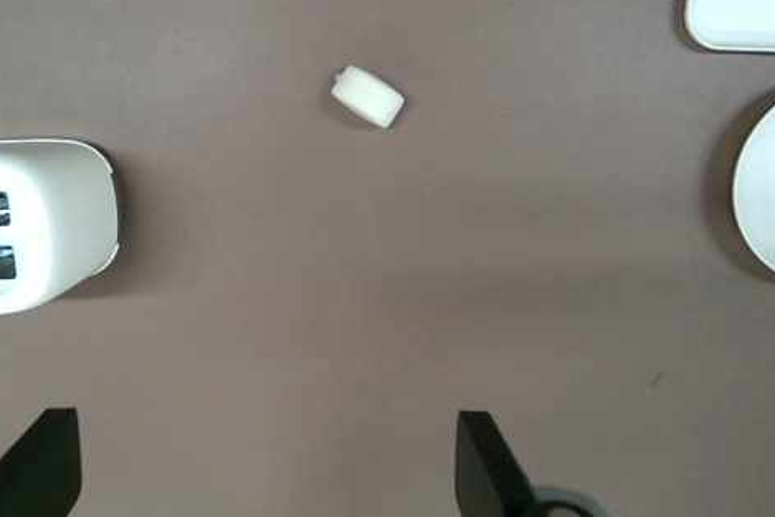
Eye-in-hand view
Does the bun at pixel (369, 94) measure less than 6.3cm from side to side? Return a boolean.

True

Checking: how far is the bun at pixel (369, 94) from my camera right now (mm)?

About 579mm.

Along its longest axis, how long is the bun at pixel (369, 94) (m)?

About 0.067m.

